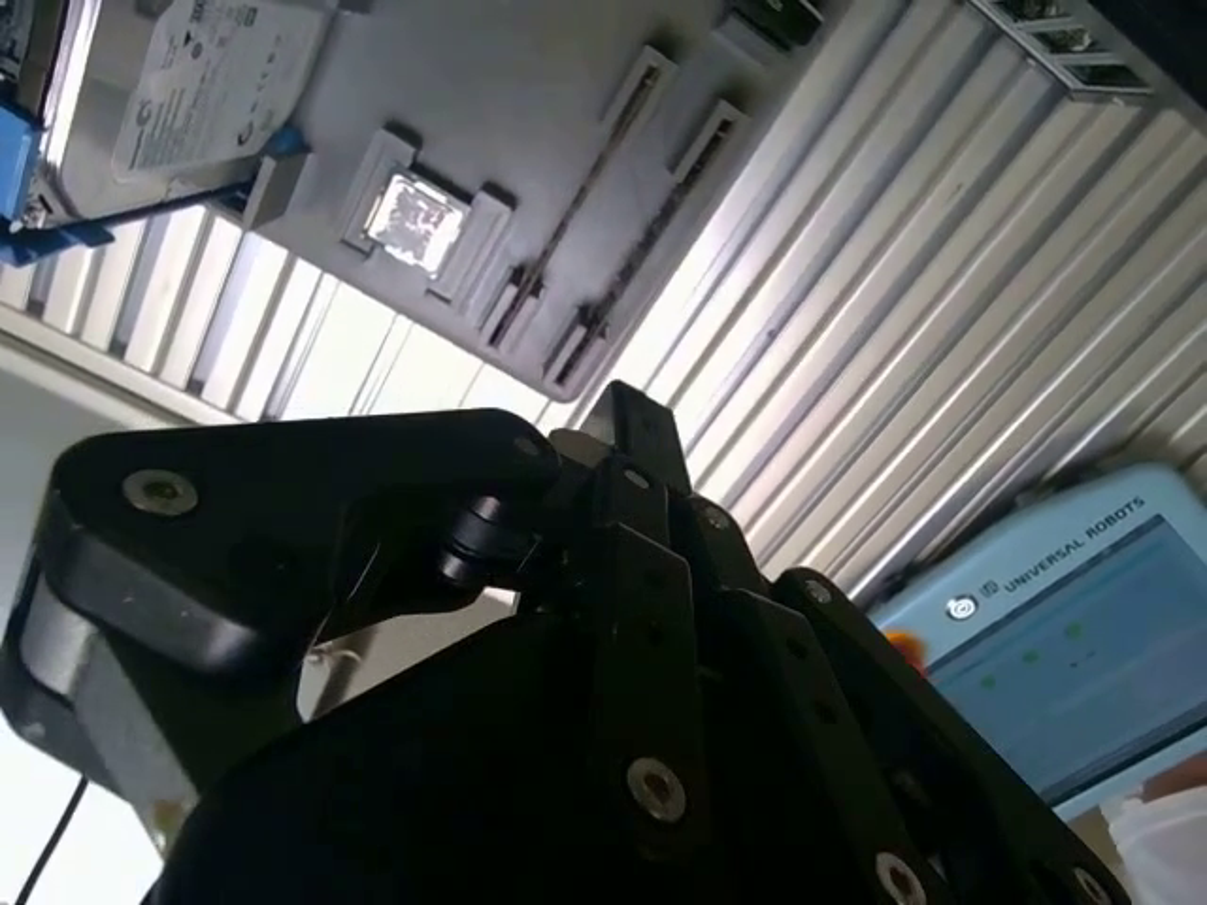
Q: How wide does the hand have to open to take the square silver processor chip, in millimetres? Reply in plain English.
A: I'd put it at 37 mm.
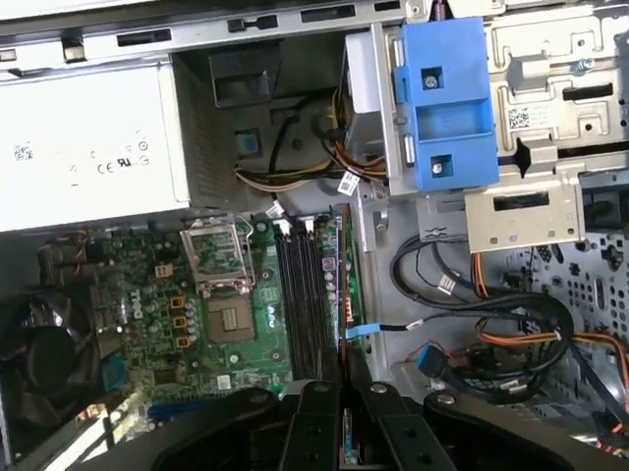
Q: How wide does the hand have to open to take the blue drive bracket at (442, 80), in millimetres? Reply in plain English.
A: I'd put it at 45 mm.
